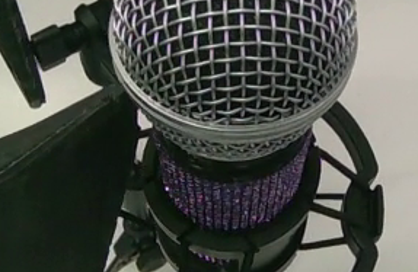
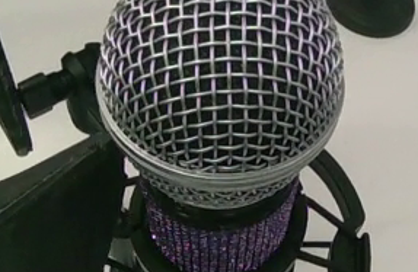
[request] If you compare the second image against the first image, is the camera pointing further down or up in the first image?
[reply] Down
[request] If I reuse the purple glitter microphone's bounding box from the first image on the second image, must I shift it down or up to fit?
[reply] Down
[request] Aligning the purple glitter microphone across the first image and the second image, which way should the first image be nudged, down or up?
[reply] Down
